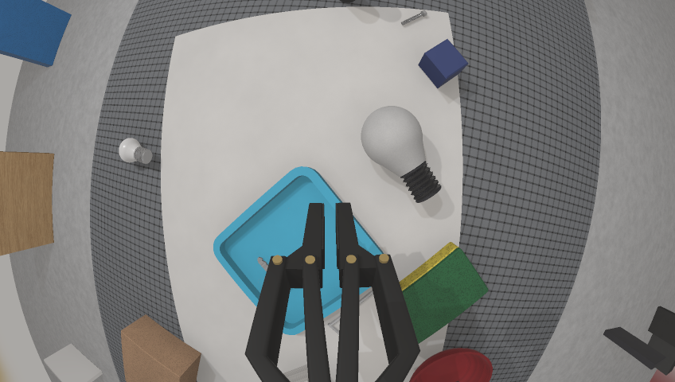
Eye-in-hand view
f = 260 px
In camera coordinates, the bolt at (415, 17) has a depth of 21.5 cm.
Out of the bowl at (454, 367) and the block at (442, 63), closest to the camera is the block.
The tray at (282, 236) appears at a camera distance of 23.9 cm.
